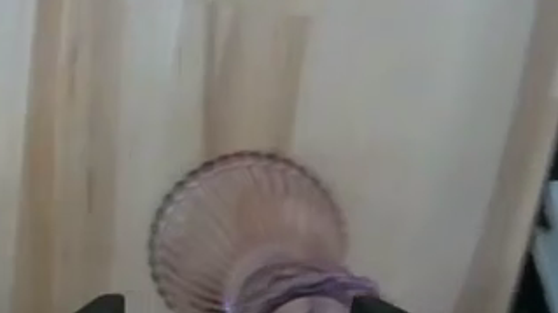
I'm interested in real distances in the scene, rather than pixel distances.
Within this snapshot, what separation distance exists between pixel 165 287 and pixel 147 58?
0.080 meters

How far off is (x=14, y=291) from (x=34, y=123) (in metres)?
0.059

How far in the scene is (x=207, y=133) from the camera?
19.5 cm

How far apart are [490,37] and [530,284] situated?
93mm

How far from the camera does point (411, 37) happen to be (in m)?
0.209

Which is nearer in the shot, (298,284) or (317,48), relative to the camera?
(298,284)

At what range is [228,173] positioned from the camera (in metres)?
0.198

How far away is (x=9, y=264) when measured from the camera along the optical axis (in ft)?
0.599

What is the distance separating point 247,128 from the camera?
0.650 feet

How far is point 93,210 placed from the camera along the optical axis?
18.8 centimetres

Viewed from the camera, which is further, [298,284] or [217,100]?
[217,100]

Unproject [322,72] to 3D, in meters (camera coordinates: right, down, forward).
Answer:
(0.014, -0.028, 0.203)

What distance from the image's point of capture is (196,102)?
0.193 metres

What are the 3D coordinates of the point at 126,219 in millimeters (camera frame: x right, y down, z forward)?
(-53, 22, 191)

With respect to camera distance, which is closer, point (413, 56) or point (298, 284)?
point (298, 284)

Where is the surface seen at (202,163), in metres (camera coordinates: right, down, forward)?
(-0.027, 0.002, 0.196)

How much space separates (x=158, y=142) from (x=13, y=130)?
0.159 ft

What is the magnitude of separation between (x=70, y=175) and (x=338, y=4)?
0.351ft

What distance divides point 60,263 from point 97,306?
0.104 m

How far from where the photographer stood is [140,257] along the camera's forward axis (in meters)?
0.194

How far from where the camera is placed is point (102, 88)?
0.185 meters
